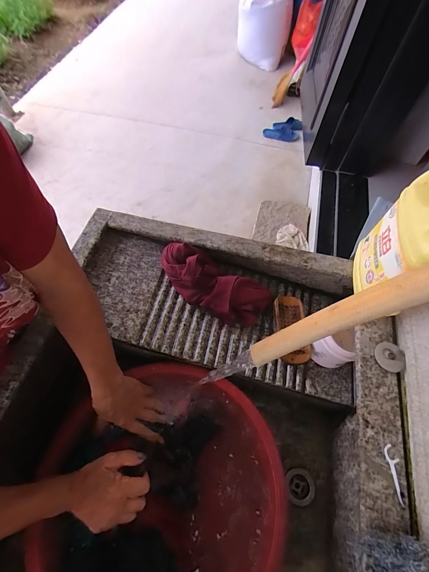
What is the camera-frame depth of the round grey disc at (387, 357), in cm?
43.3
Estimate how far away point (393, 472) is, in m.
0.364
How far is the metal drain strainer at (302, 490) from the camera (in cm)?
53.7
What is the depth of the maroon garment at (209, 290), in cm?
52.2
